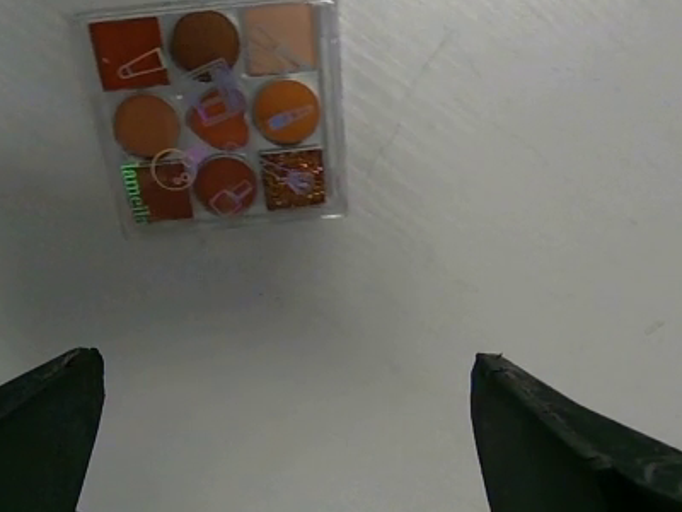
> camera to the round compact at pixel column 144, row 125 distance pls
19.5 cm
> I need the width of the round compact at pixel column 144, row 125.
1.9 cm
